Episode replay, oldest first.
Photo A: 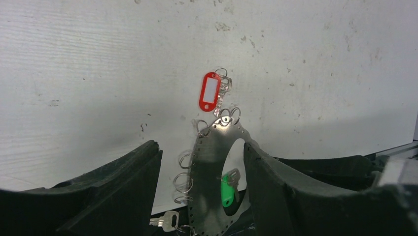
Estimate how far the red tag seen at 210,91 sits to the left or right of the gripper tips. Right by 0.7 centimetres.
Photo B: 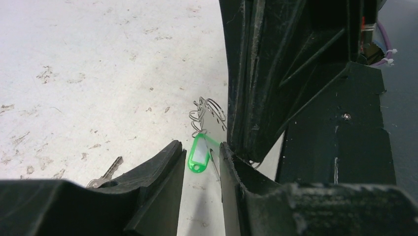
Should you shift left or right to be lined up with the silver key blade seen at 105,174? Left.
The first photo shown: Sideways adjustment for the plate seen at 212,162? Right by 1.0 centimetres.
